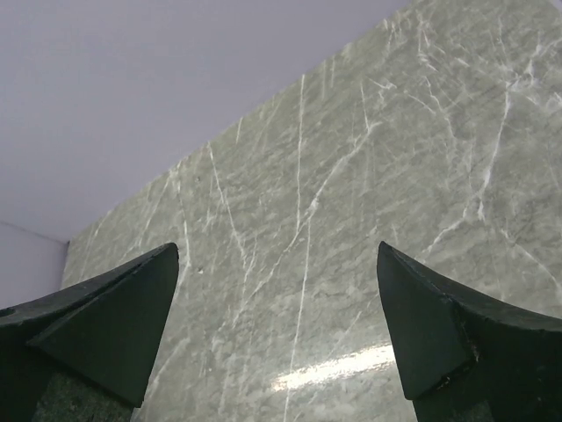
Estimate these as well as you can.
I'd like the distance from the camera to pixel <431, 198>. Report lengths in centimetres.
40.6

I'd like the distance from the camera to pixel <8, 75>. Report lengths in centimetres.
54.5

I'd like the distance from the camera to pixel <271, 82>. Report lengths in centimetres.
63.9

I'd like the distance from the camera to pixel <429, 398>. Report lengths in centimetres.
9.3

